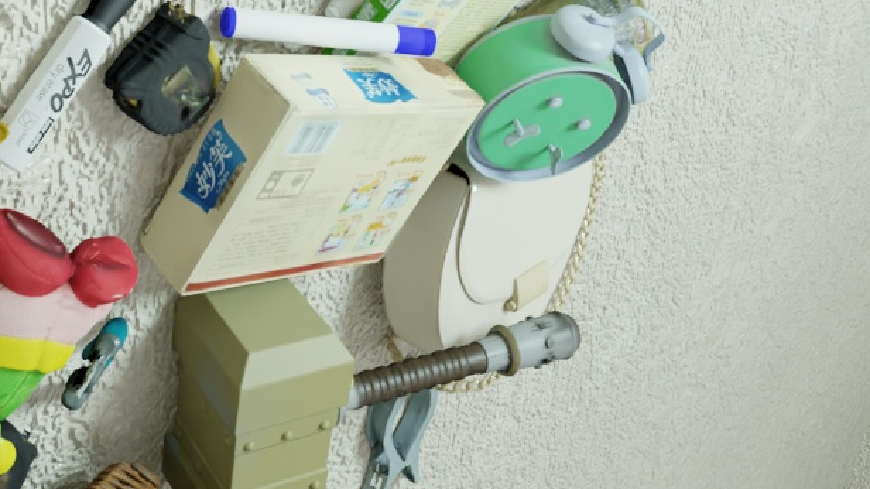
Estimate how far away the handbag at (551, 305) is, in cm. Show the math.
Endpoints: (387, 352), (606, 170)
Actual span ≈ 23.8 cm
Span in the image = √((606 - 387)² + (352 - 170)²) = 285 px
Focal length ≈ 1300 px
Distance = focal length × actual span / span in the image = 1300 × 23.8 / 285 = 108.6 cm
